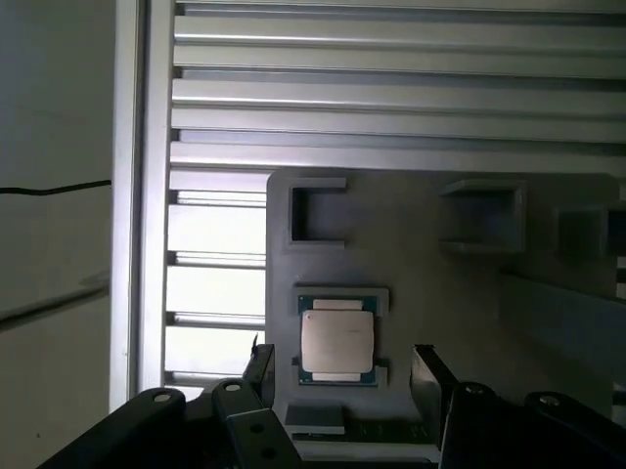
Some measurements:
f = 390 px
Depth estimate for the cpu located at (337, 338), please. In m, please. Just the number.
0.226
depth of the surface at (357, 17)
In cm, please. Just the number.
24.0
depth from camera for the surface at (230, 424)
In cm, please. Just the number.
8.9
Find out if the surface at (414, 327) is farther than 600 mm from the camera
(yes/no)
no
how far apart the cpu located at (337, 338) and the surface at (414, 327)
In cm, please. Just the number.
5.0
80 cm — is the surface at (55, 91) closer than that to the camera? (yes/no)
no
